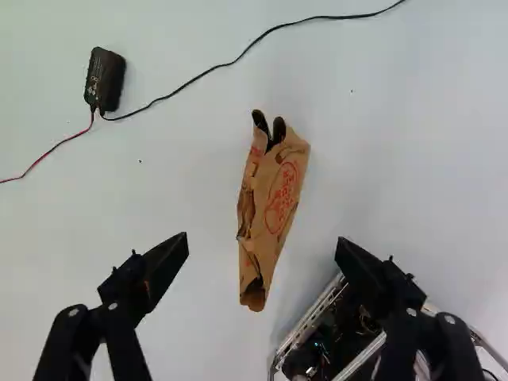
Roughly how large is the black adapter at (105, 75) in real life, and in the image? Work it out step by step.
Real size: about 18.5 cm
Endpoints: (99, 111), (110, 50)
Size in the image = sqrt((110 - 99)^2 + (111 - 50)^2) = 62 px
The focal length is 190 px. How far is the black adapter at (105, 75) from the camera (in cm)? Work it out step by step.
Distance from the camera = focal length * real size / size in the image = 190 * 18.5 / 62 = 56.7 cm
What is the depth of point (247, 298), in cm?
37.6
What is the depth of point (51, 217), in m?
0.78
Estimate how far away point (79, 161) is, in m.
0.71
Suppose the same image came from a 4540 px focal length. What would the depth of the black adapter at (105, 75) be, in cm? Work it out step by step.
Distance from the camera = focal length * real size / size in the image = 4540 * 18.5 / 62 = 1354.7 cm
